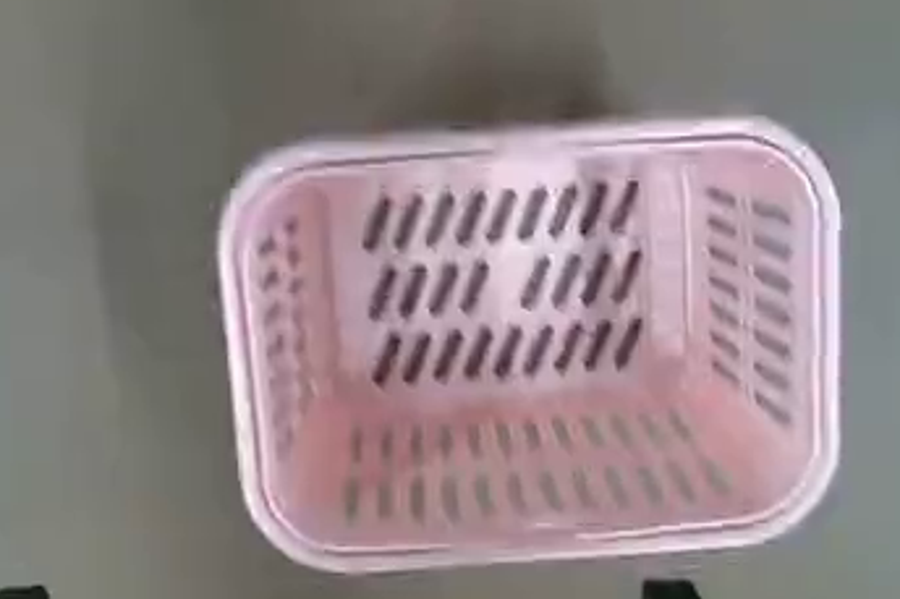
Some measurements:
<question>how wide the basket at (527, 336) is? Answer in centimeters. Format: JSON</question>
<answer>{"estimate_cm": 27.6}</answer>
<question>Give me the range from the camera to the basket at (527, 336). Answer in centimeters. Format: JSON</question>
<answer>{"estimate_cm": 61.0}</answer>
